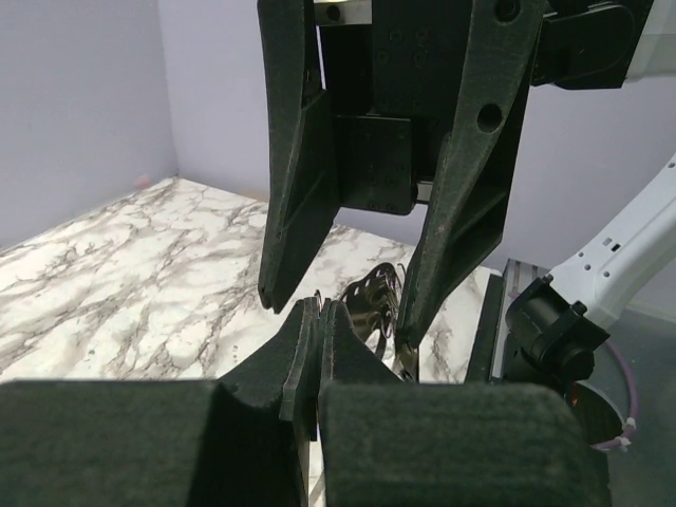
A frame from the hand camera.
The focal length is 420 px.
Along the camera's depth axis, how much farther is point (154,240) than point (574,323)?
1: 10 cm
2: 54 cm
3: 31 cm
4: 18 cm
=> 3
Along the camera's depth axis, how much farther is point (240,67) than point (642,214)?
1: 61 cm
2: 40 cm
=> 2
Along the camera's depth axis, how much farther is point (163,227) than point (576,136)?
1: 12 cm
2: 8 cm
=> 1
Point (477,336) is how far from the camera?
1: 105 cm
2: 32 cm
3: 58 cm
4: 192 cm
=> 3
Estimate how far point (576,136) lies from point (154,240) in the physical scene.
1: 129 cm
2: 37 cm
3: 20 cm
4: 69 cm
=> 4
